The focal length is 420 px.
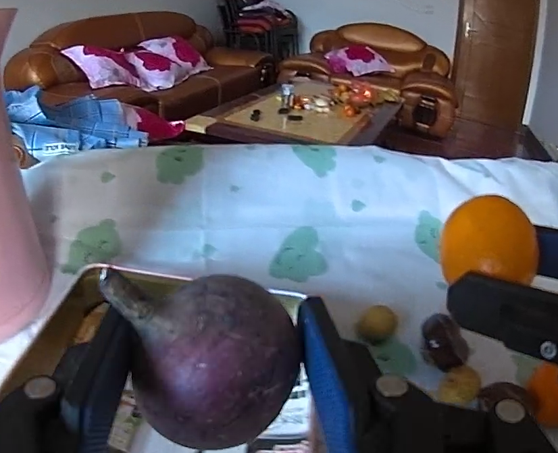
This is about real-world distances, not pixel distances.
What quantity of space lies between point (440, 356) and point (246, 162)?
0.799 ft

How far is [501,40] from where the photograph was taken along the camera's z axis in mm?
3458

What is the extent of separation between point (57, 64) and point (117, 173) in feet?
7.218

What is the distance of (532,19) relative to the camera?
322.6 cm

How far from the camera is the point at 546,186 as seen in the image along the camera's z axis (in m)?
0.437

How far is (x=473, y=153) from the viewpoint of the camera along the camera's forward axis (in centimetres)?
304.0

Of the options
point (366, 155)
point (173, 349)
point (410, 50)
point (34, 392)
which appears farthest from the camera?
point (410, 50)

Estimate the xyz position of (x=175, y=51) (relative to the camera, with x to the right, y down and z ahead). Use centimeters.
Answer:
(-72.3, -127.2, 273.7)

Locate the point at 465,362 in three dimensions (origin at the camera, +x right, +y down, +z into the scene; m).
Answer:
(0.124, 0.089, 0.242)

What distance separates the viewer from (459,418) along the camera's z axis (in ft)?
0.247

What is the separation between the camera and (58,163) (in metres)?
0.353

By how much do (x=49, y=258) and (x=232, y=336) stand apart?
0.935 feet

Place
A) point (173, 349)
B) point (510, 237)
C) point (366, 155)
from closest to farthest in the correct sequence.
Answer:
point (173, 349), point (510, 237), point (366, 155)

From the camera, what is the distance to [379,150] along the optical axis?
16.62 inches

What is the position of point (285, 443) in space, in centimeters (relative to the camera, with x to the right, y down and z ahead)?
(0.7, 11.7, 20.1)

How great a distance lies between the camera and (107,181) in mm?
349

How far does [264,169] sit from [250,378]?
1.003 feet

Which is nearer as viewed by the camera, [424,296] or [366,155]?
[424,296]

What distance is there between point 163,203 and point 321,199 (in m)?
0.146

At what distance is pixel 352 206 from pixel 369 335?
15.0cm

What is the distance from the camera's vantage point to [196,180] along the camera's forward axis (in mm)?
367

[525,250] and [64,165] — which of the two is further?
[64,165]

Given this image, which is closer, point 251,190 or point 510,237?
point 510,237
